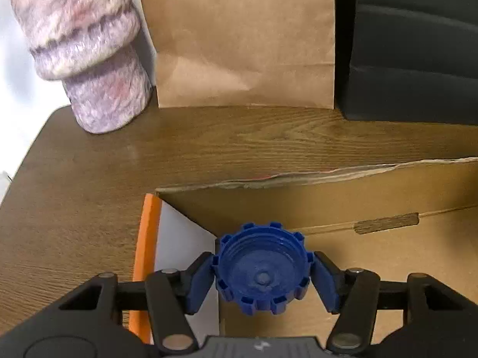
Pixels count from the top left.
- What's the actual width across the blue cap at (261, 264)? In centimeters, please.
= 4.7
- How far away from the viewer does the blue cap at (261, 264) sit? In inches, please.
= 5.7
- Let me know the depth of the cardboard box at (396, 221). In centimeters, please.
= 21.4
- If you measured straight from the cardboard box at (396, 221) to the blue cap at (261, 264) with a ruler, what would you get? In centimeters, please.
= 12.9
